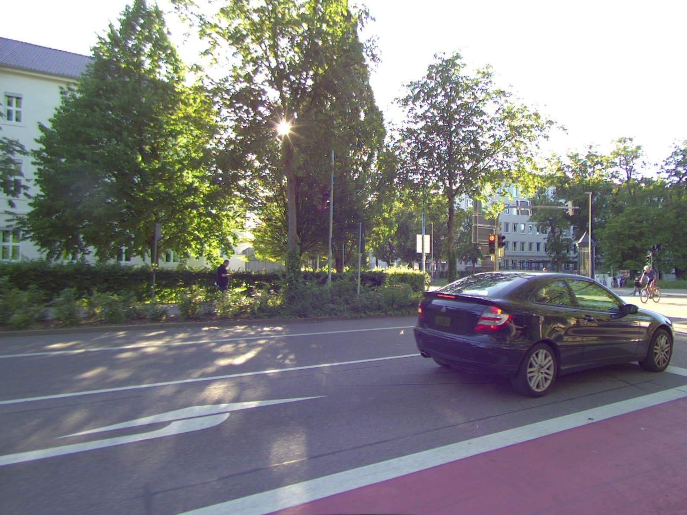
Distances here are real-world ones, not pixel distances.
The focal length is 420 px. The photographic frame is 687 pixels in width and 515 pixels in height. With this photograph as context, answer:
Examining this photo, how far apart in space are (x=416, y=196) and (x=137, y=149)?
43.4 feet

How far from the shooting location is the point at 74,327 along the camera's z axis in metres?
10.6

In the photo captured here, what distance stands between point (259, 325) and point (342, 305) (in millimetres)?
3725

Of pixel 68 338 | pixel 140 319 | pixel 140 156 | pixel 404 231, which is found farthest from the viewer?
pixel 404 231

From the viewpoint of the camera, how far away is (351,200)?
74.7 ft

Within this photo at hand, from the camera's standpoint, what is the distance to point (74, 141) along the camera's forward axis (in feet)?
56.8

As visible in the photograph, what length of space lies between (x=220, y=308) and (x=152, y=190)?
7384mm

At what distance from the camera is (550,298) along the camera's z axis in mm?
5538

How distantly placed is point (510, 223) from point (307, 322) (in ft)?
233

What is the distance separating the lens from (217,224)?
2178 cm

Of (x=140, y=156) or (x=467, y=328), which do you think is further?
(x=140, y=156)

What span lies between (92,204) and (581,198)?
215 feet

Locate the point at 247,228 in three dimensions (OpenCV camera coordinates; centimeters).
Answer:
(-546, -161, 2446)

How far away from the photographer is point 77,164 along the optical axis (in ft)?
54.6

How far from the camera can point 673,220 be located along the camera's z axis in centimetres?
4434

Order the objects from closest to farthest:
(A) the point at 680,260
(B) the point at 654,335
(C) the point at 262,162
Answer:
1. (B) the point at 654,335
2. (C) the point at 262,162
3. (A) the point at 680,260

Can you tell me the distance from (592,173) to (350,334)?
65.3 metres

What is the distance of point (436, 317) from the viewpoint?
5231mm

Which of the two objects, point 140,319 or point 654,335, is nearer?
point 654,335

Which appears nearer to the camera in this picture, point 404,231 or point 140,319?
point 140,319

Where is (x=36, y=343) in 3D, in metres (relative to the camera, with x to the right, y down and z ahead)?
(-5.77, 1.57, 8.33)

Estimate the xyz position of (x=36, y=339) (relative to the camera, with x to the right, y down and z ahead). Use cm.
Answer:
(-613, 158, 884)

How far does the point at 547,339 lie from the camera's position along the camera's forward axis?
492 cm
